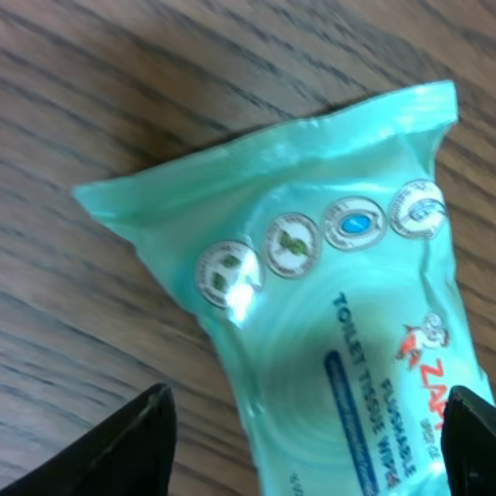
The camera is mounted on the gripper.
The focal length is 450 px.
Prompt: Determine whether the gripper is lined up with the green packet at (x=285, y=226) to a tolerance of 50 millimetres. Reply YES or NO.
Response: YES

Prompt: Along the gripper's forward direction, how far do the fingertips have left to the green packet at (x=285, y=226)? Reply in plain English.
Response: 28 millimetres ahead.

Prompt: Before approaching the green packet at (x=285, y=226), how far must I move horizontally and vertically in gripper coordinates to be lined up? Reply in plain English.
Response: It's 5 millimetres to the left and 31 millimetres up in the gripper's frame.

